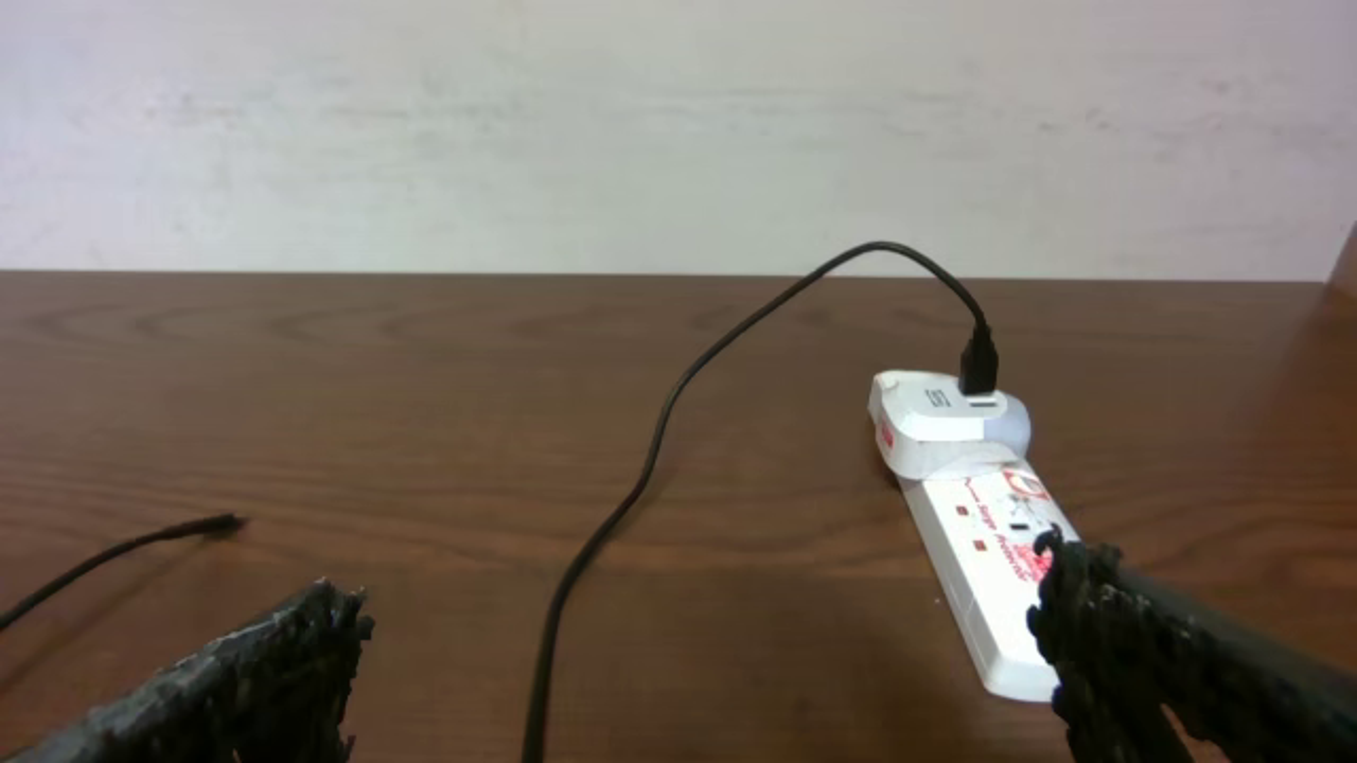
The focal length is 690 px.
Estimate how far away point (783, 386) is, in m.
0.458
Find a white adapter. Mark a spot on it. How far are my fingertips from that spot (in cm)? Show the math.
Where the fingertips would meet: pixel (670, 631), depth ≈ 9.5 cm
White adapter: pixel (955, 437), depth ≈ 32.4 cm
Forward = object depth - fingertip depth = 32.4 - 9.5 = 22.9 cm
Right of the fingertips ≈ 13.4 cm
Down from the fingertips ≈ -0.7 cm
Straight-line distance = sqrt(forward^2 + right^2 + down^2) = sqrt(22.9^2 + 13.4^2 + (-0.7)^2) = 26.5 cm
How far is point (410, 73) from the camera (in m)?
0.533
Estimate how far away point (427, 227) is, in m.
0.598
